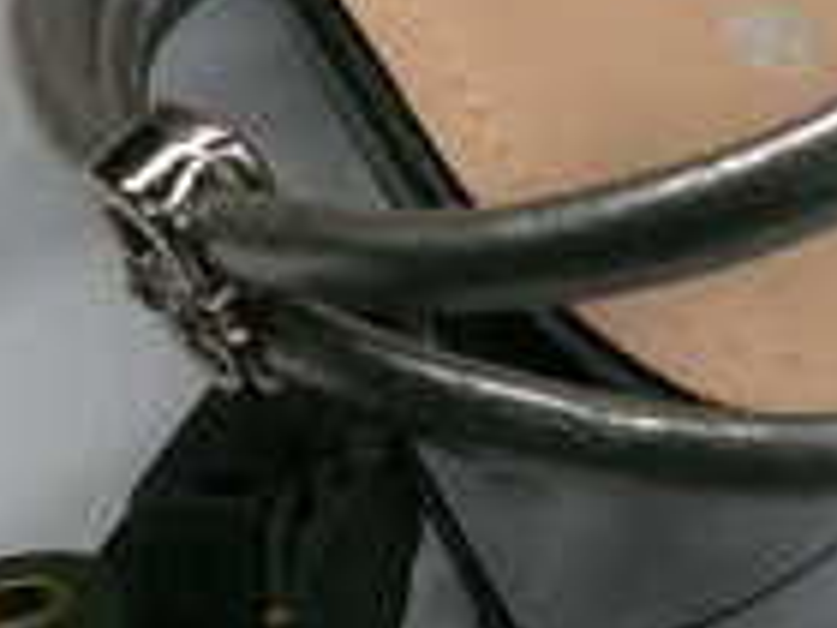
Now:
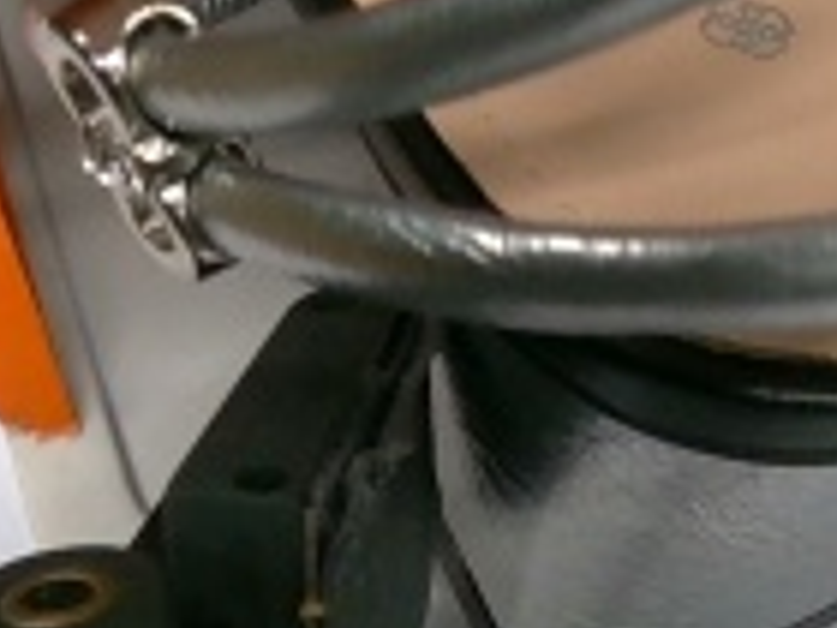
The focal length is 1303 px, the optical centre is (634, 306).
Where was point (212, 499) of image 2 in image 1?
on the gripper
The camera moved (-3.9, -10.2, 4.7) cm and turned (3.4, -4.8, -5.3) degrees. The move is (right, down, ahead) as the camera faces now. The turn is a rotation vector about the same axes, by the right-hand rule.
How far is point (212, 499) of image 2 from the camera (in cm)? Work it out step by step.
In image 1: it moves with the camera, so can't triangulate
Depth ≈ 6.8 cm
